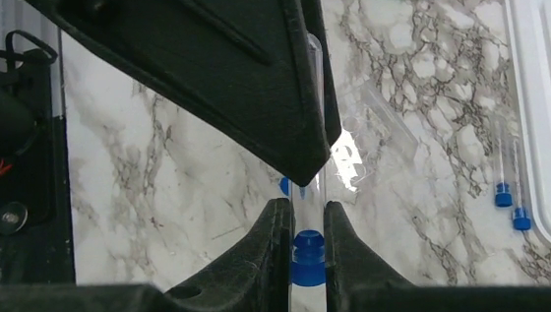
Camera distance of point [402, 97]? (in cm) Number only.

39.7

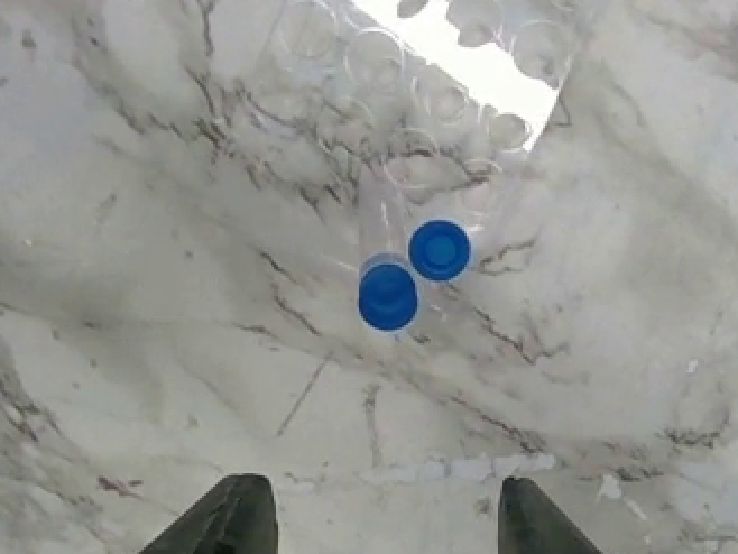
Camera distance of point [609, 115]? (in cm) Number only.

28.1

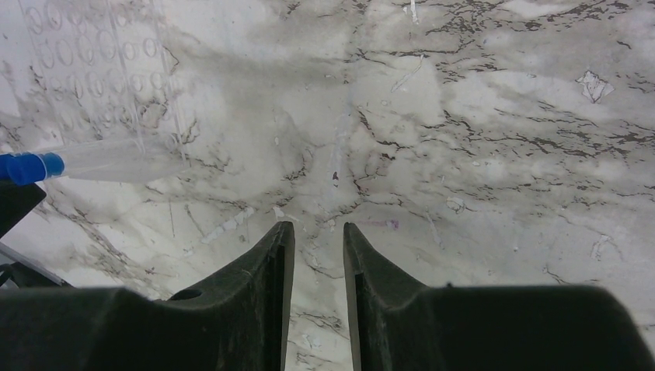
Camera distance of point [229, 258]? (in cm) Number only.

23.5

